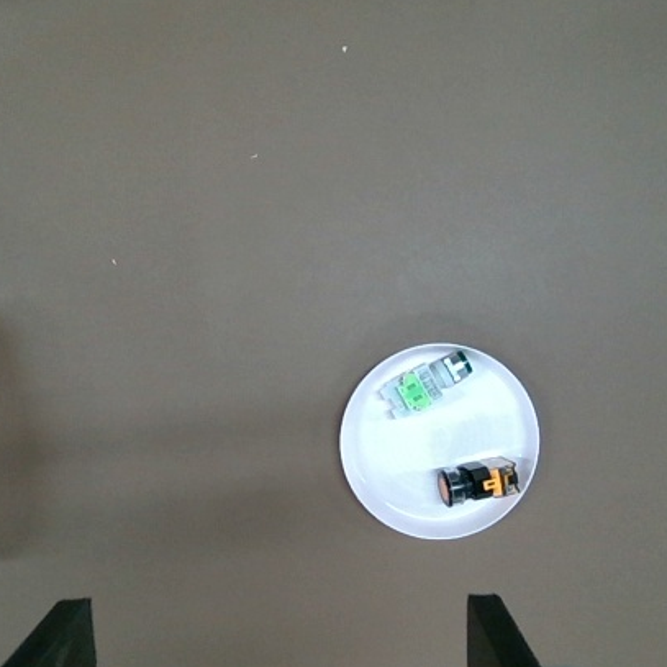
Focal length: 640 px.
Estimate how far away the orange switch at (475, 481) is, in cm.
58.3
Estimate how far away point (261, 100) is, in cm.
59.3
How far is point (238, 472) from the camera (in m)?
0.619
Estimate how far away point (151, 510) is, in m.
0.625
